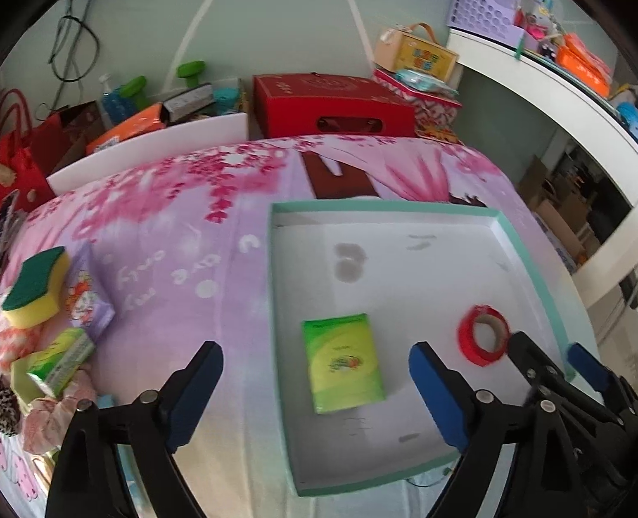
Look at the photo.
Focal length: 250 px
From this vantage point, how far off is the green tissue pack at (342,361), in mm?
151 millimeters

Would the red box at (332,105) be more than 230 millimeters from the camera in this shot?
yes

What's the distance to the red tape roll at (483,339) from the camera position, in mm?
190 millimeters

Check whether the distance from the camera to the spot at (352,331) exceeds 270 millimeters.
no

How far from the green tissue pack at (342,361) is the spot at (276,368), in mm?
42 millimeters

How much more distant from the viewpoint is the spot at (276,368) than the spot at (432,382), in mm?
63 millimeters

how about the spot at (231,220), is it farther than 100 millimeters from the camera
yes

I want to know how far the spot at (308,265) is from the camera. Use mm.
222 millimeters

